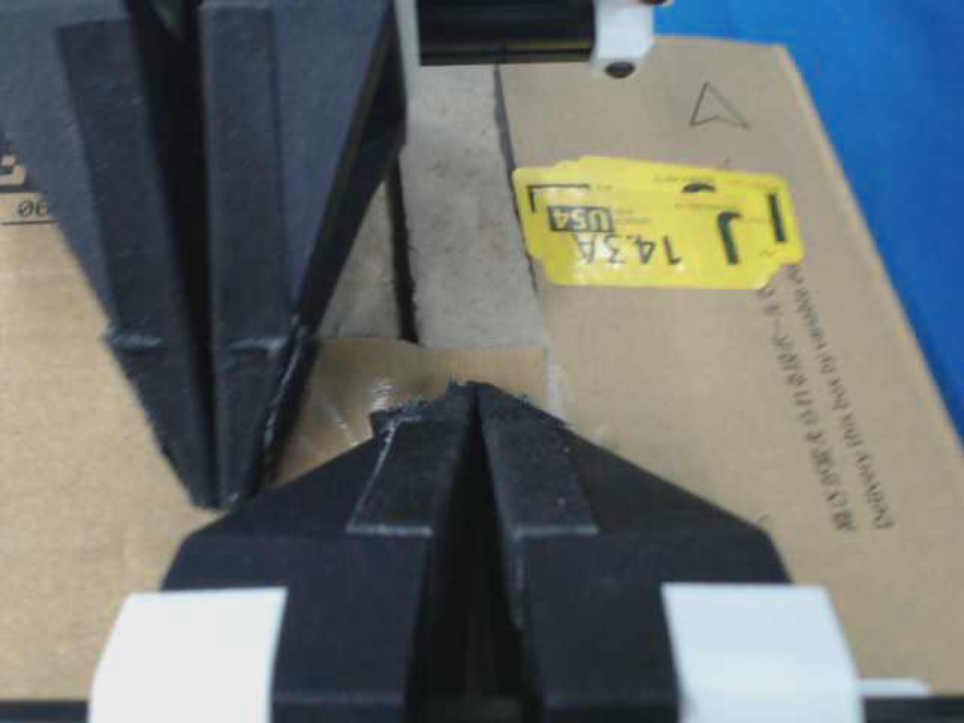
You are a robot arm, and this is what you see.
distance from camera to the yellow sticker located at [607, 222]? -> about 20.4 centimetres
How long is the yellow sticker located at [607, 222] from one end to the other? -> about 6.1 centimetres
